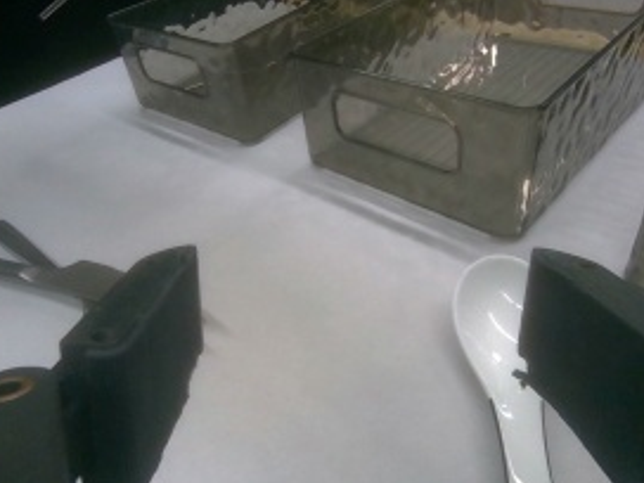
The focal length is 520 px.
### what is distance of the spot at pixel column 446, row 159 to the camera
Reply in plain English.
The spot at pixel column 446, row 159 sits 0.283 metres from the camera.

### what is distance of the white ceramic spoon located at column 493, row 316 to the camera
Reply in plain English.
The white ceramic spoon located at column 493, row 316 sits 0.223 metres from the camera.

### what is distance of the spot at pixel column 581, row 287 to the camera
Reply in plain English.
The spot at pixel column 581, row 287 sits 0.085 metres from the camera.

### what is distance of the spot at pixel column 339, row 443 to the camera
Reply in plain English.
The spot at pixel column 339, row 443 sits 0.198 metres from the camera.

### what is distance of the spot at pixel column 505, row 185 to the camera
Reply in plain English.
The spot at pixel column 505, row 185 sits 0.250 metres from the camera.

### what is distance of the spot at pixel column 285, row 119 to the camera
Reply in plain English.
The spot at pixel column 285, row 119 sits 0.394 metres from the camera.

### Which sits in front relative to the camera, the spot at pixel column 368, row 413 or the spot at pixel column 488, row 13? Reply in plain English.
In the comparison between the spot at pixel column 368, row 413 and the spot at pixel column 488, row 13, the closer to the camera is the spot at pixel column 368, row 413.

### Please determine how far apart the white ceramic spoon located at column 493, row 316 and the spot at pixel column 368, row 413 are. Reply in plain English.
The real-world distance between the white ceramic spoon located at column 493, row 316 and the spot at pixel column 368, row 413 is approximately 0.068 metres.

